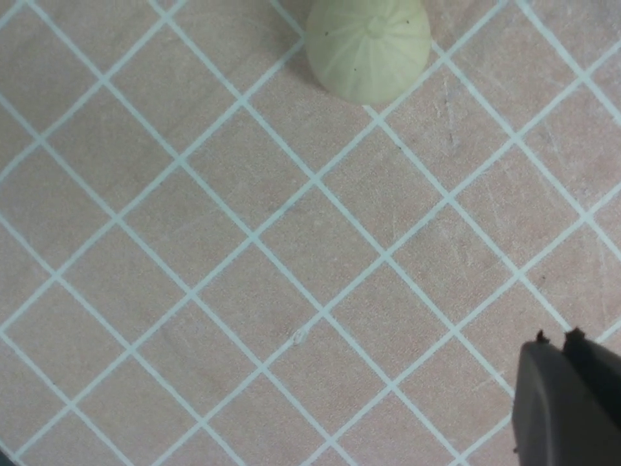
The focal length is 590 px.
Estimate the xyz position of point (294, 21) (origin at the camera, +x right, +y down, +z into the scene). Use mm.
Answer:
(-7, -95, 265)

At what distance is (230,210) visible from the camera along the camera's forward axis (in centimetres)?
27.4

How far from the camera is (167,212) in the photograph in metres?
0.275

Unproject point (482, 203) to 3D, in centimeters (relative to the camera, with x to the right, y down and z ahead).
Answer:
(7.9, -1.4, 26.8)

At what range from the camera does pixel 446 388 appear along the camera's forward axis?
0.276m

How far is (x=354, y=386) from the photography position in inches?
10.94

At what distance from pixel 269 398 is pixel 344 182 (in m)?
0.109

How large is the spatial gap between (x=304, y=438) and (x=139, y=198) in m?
0.138

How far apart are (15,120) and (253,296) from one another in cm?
13.6

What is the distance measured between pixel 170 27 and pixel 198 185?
0.071m

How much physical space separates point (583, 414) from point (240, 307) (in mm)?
206

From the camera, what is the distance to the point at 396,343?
275 mm

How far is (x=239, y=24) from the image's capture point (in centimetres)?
26.6

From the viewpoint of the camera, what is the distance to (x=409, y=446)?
279 millimetres

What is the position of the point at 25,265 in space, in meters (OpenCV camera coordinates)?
(-0.134, 0.015, 0.280)

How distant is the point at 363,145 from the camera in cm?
26.8

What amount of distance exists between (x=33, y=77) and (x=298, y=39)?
0.399 feet

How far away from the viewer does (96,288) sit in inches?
11.01
